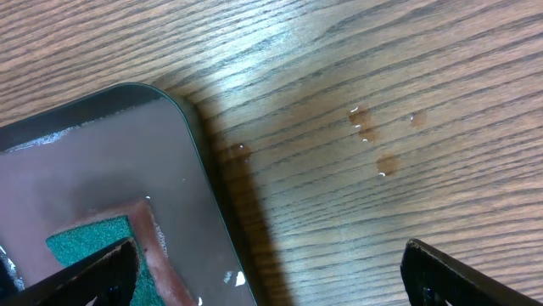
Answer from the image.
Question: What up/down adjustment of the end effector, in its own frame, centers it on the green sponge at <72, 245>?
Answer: Down 5.1 cm

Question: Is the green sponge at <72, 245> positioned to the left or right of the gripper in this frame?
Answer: Left

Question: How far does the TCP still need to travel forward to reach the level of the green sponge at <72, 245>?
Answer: ~5.6 cm

